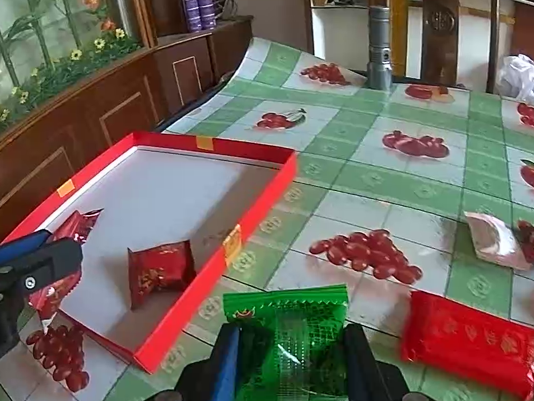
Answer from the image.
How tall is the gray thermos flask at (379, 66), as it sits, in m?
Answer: Approx. 0.14 metres.
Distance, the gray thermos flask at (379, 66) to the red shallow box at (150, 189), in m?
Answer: Approx. 0.42 metres.
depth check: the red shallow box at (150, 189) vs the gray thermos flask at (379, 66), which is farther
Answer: The gray thermos flask.
